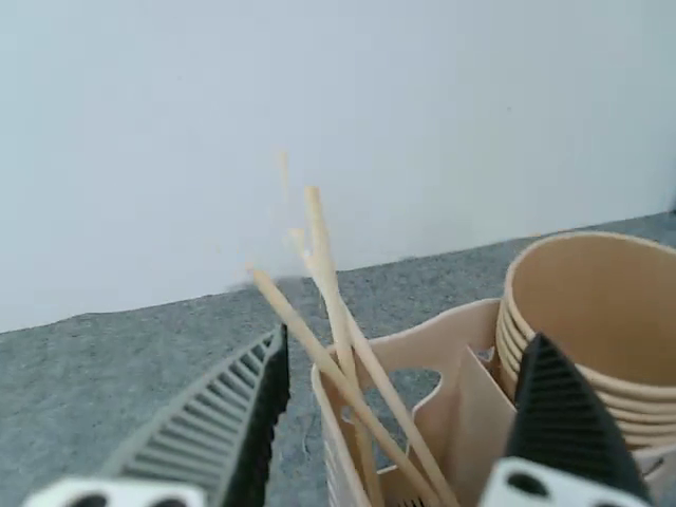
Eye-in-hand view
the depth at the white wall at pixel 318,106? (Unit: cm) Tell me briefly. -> Depth: 37.1 cm.
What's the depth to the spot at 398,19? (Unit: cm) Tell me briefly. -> I'd say 34.5 cm.
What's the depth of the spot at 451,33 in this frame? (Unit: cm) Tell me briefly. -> 36.2 cm or so.
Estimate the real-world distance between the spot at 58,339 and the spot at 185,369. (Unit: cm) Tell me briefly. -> 12.4 cm or so.
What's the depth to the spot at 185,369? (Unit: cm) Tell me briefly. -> Roughly 36.7 cm from the viewpoint.
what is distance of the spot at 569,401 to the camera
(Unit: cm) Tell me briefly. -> Depth: 9.3 cm.
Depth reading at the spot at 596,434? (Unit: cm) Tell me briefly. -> Approximately 8.5 cm.
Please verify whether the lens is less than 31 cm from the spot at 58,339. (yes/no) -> no
